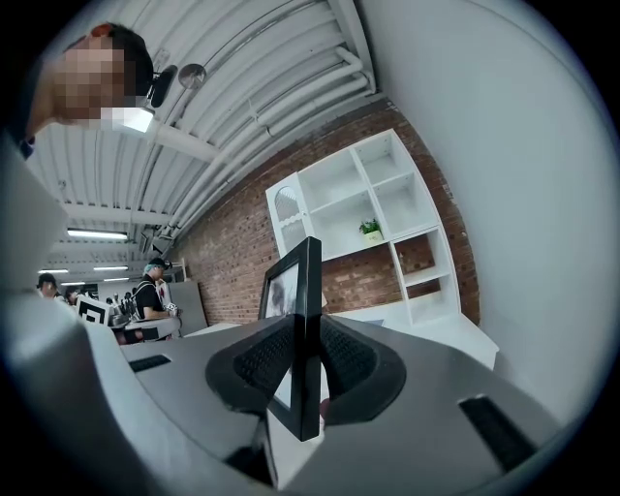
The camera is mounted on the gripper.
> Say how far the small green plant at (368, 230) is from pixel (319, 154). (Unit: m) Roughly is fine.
0.89
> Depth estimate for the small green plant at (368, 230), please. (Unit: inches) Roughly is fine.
36
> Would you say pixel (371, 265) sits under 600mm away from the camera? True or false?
false
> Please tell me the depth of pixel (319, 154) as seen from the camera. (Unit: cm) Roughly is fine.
126
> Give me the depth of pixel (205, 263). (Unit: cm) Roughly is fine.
208
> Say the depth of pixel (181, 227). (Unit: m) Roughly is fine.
2.18
